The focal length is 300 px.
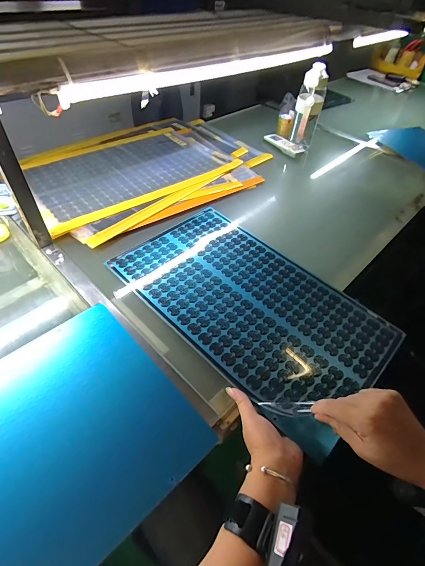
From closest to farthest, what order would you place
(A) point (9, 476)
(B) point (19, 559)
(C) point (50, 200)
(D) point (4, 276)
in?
(B) point (19, 559) → (A) point (9, 476) → (D) point (4, 276) → (C) point (50, 200)

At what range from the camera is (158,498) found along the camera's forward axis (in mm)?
373

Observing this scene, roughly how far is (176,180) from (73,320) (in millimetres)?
482

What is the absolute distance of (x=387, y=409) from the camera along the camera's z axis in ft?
1.071

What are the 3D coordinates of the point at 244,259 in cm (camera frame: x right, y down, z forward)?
(7.0, -5.1, 65.7)

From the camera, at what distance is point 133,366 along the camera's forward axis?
48.0 centimetres

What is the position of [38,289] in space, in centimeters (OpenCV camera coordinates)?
(-32.4, 1.3, 56.8)

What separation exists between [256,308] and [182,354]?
163 mm

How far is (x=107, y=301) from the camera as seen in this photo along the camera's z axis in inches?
21.93

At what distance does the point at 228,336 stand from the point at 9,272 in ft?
1.429

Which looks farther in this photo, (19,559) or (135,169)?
(135,169)

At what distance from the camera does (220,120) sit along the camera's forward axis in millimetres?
1446

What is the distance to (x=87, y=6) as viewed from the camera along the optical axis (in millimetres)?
1437

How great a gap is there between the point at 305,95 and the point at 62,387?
94.5 cm

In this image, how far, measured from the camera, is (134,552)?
20.31 inches

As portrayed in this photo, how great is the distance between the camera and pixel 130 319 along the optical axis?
53.8cm

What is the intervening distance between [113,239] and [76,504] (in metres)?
0.469

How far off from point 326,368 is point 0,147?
2.064 feet

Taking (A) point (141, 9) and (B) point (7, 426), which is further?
(A) point (141, 9)

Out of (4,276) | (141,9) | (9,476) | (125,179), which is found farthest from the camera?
(141,9)

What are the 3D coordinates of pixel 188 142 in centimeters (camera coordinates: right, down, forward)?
(-7.5, -44.2, 95.7)

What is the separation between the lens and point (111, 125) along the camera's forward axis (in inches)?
63.02

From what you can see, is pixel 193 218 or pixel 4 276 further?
pixel 193 218
